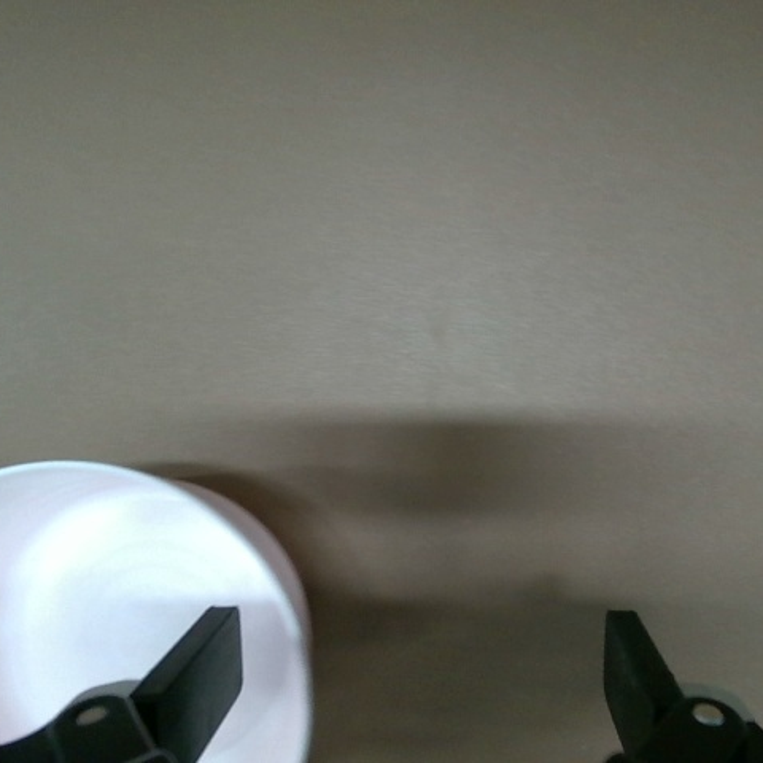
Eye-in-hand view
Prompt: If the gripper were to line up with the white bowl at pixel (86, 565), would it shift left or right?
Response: I'd say left.

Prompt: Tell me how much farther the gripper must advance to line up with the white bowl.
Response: 2.9 centimeters or so.

